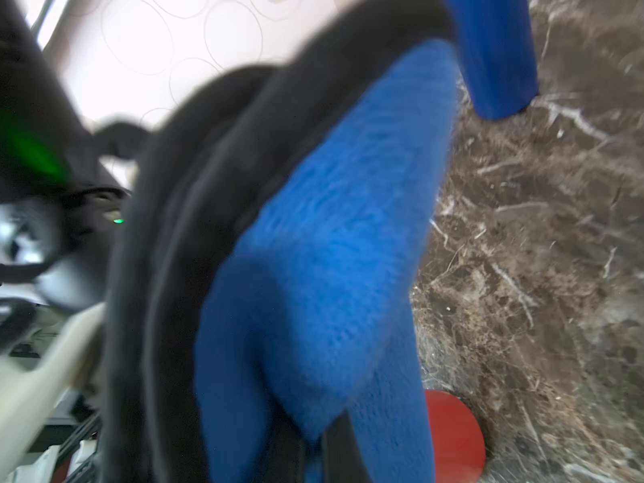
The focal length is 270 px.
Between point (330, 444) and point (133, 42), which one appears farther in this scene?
point (133, 42)

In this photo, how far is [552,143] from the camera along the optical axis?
28.1 centimetres

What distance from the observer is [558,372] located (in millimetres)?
215

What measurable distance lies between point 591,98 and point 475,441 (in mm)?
319

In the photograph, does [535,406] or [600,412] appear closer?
[600,412]

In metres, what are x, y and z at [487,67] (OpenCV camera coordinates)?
(0.166, -0.164, 0.278)

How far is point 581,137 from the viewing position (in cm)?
26.7

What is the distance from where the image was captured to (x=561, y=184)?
262mm

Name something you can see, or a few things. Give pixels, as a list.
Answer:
- blue cloth [324, 272]

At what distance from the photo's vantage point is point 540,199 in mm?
268

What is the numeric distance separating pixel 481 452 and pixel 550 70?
1.216ft

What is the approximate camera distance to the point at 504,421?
0.22 metres

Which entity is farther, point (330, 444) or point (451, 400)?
point (451, 400)

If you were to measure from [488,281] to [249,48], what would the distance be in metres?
0.54

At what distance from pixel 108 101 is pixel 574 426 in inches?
29.39

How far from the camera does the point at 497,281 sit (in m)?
0.26

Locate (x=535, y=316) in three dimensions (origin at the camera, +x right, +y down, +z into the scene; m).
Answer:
(0.181, 0.059, 0.237)

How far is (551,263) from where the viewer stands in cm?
24.4
